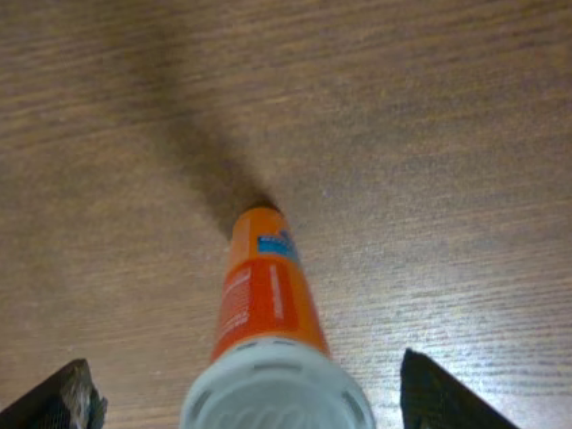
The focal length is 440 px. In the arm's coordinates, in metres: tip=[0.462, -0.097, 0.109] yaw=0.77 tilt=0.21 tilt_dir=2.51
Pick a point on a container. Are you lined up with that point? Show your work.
Container: at (276, 412)
Spot straight below the gripper: (227, 384)
Gap right in the image ≈ 0.009 m
Gap up in the image ≈ 0.008 m (measured in the arm's xy plane; from this camera angle, the point appears below the landing spot)
Image right, in the arm's axes = (cos(yaw), sin(yaw)) = (cos(0.77), sin(0.77)) = (0.718, 0.696)
Image up, in the arm's axes = (-sin(yaw), cos(yaw)) = (-0.696, 0.718)
Move = gap right · image right + gap up · image up = 0.009 · (0.718, 0.696) + 0.008 · (-0.696, 0.718) = (0.001, 0.012) m
New position = tip + move = (0.462, -0.097) + (0.001, 0.012) = (0.463, -0.085) m
Length of the move = √(0.001² + 0.012²) = 0.012 m
Lined up (within 0.02 m)? 0.012 < 0.02, so yes
